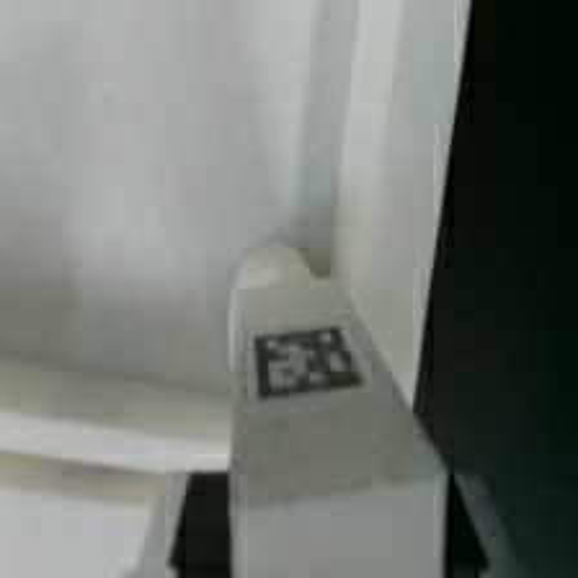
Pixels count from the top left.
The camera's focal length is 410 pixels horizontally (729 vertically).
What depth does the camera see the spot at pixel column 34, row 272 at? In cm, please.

about 13.4 cm

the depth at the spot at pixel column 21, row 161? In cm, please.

about 13.0 cm

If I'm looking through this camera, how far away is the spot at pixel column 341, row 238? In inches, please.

about 5.5 in

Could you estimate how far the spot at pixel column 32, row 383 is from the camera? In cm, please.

about 13.5 cm

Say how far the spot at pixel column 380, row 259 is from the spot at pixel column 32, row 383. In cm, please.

about 11.6 cm

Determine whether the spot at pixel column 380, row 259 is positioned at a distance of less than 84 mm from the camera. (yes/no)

no

